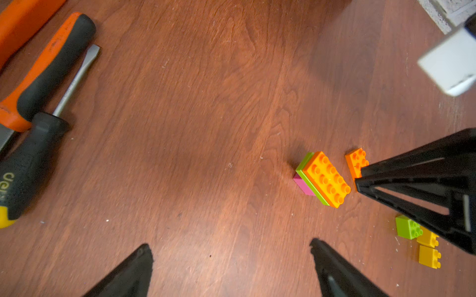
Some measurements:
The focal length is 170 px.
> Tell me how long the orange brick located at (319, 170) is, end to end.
6.7 cm
